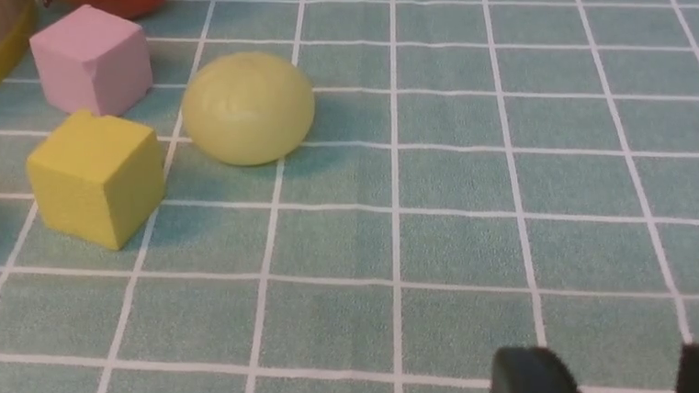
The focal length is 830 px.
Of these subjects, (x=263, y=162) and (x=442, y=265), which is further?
(x=263, y=162)

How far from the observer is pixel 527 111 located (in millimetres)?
376

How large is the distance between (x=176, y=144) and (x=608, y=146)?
7.19 inches

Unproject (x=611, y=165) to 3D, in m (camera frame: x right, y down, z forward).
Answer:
(0.106, -0.012, 0.351)

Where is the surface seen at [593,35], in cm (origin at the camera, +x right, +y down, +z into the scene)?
(11.9, -7.9, 42.0)

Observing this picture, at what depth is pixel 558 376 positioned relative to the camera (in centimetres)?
10.2

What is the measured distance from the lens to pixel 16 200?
33.0 cm

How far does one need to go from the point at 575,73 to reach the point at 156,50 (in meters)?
0.201

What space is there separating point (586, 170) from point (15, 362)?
232 mm

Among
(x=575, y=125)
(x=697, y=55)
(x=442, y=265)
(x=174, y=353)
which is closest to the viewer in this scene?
(x=174, y=353)

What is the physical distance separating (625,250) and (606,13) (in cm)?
16.6

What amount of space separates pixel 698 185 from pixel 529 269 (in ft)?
0.282

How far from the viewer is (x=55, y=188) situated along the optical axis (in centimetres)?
29.9

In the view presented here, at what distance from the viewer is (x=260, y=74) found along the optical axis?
330 millimetres

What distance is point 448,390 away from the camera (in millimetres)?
270

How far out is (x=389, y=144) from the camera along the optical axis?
1.177ft

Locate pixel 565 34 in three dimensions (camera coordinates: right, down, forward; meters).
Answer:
(0.105, -0.080, 0.421)

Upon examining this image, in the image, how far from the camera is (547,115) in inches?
14.77

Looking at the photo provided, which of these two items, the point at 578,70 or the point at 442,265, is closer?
the point at 442,265

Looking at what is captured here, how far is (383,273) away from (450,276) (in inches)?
0.95

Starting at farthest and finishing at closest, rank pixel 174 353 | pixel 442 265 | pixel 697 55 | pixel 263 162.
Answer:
pixel 697 55
pixel 263 162
pixel 442 265
pixel 174 353

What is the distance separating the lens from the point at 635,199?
0.336 m

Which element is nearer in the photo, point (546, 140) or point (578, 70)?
point (546, 140)
